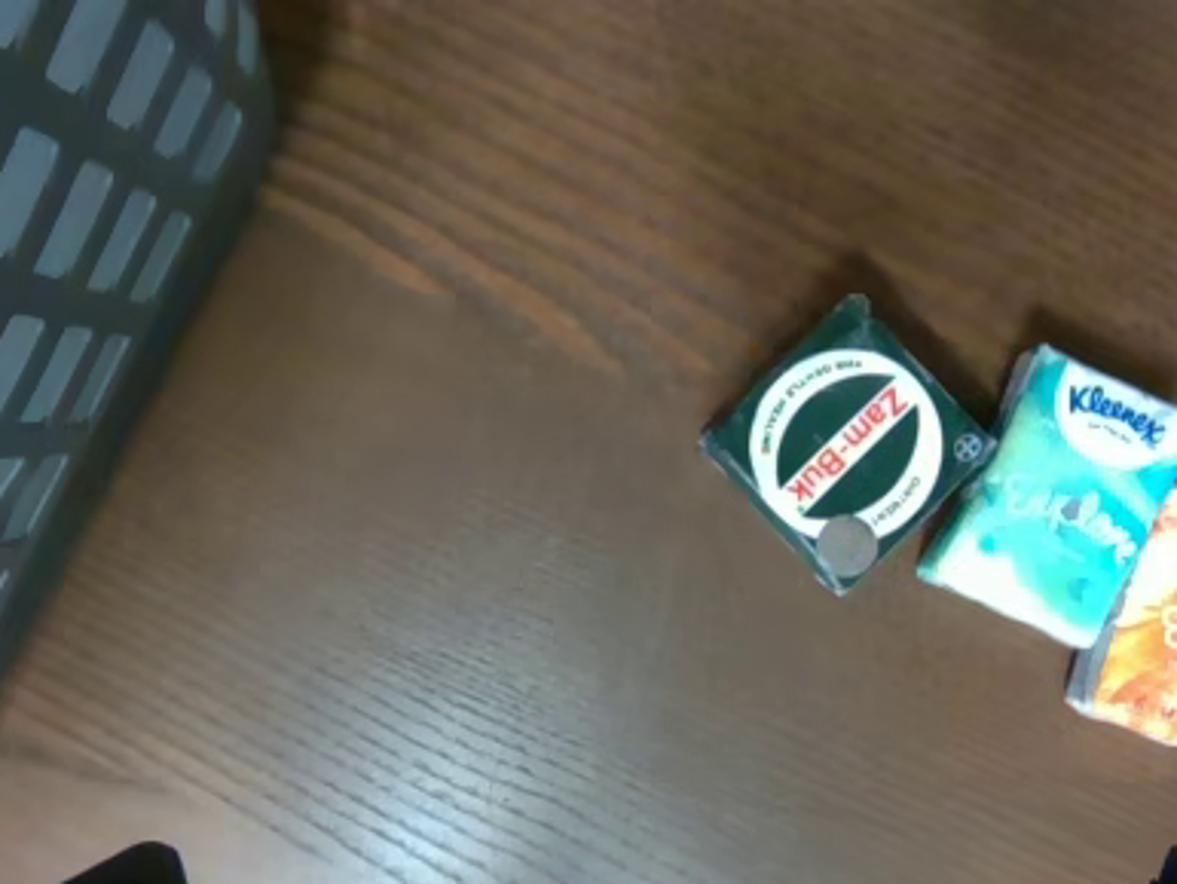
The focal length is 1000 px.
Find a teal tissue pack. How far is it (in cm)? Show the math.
Pixel: (1034, 552)
Edges: (1005, 614), (1116, 379)
Apparent size = √((1116 − 1005)² + (614 − 379)²) = 260 px
Real size ≈ 7.3 cm
Depth = focal length × real size / apparent size = 1000 × 7.3 / 260 = 28.1 cm
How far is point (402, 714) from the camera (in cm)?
31.7
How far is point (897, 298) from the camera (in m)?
0.307
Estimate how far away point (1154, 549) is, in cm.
28.3
